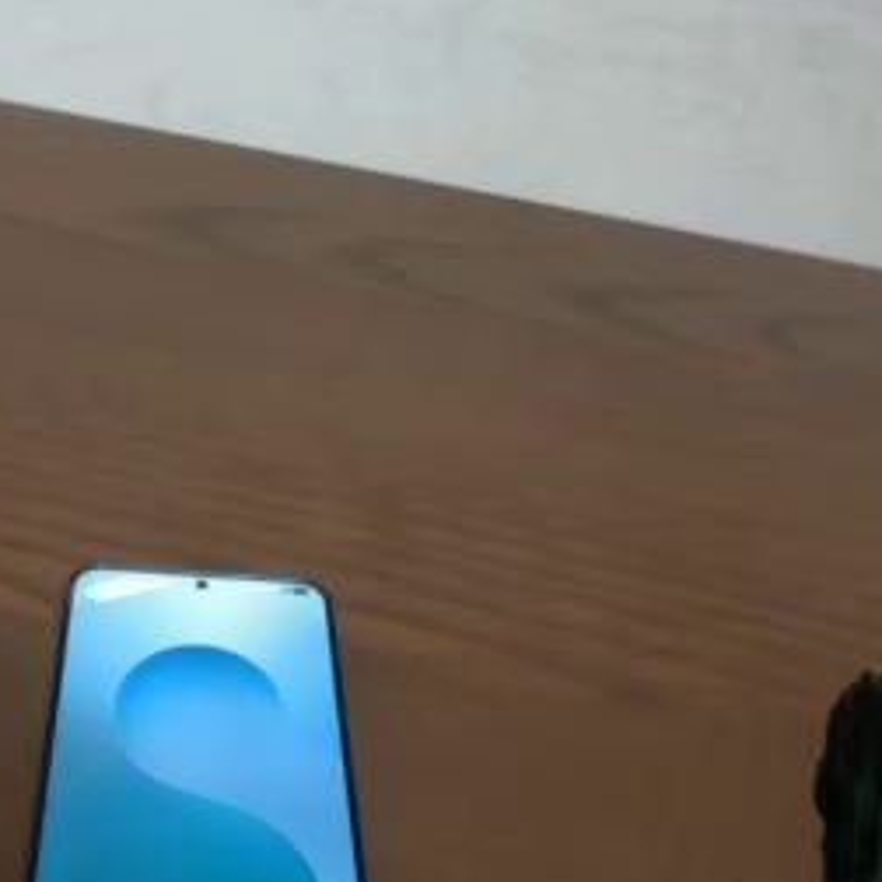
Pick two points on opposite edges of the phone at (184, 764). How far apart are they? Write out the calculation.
True size ≈ 7.3 cm
Endpoints: (47, 764), (348, 764)
Apparent size = 348 - 47 = 301 px
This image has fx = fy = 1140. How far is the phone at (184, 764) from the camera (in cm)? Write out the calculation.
Distance = focal length × true size / apparent size = 1140 × 7.3 / 301 = 27.6 cm
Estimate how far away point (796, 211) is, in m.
0.63
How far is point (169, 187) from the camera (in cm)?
55.5
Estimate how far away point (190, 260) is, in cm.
49.9
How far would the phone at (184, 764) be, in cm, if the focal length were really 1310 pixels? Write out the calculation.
Distance = focal length × true size / apparent size = 1310 × 7.3 / 301 = 31.8 cm
